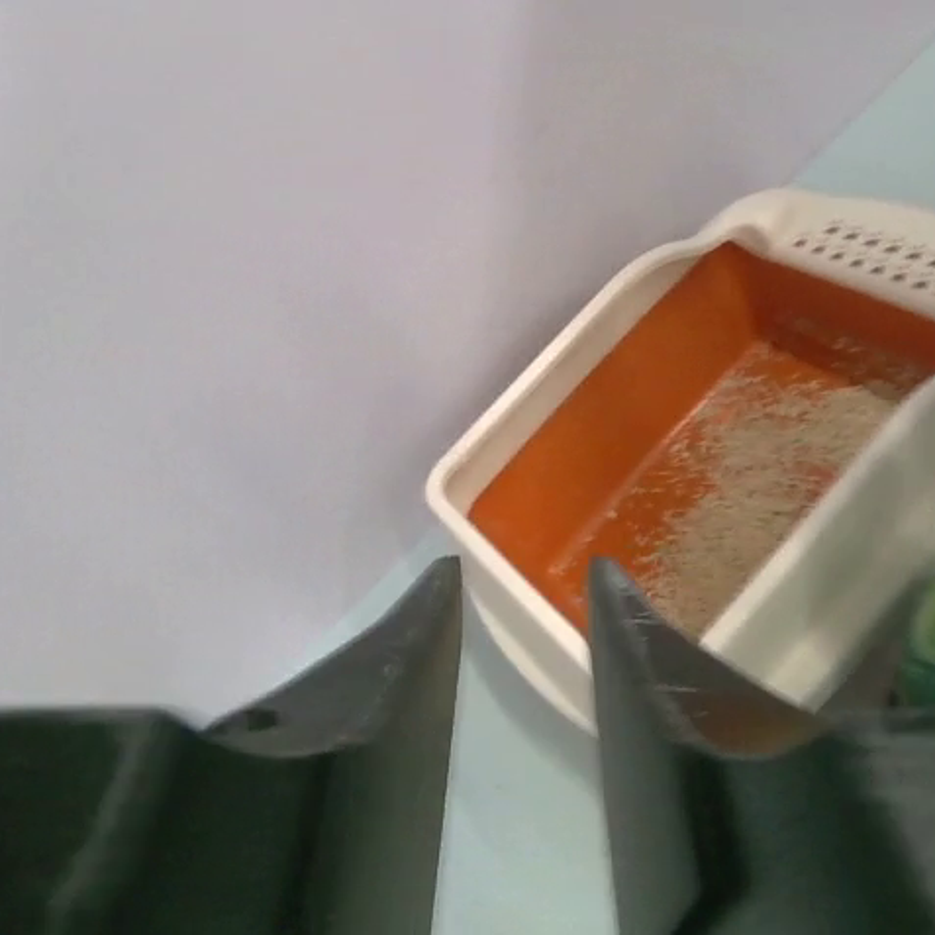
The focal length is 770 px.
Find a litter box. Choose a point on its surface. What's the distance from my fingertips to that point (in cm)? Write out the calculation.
Where the fingertips would meet: at (522, 568), depth ≈ 14.9 cm
Litter box: at (753, 426), depth ≈ 60.6 cm
Forward = object depth - fingertip depth = 60.6 - 14.9 = 45.7 cm
Right of the fingertips ≈ 17.7 cm
Down from the fingertips ≈ -5.8 cm
Straight-line distance = √(forward² + right² + down²) = √(45.7² + 17.7² + (-5.8)²) = 49.3 cm
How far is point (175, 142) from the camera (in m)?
0.43
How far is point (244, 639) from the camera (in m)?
0.66
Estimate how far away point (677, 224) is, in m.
0.68
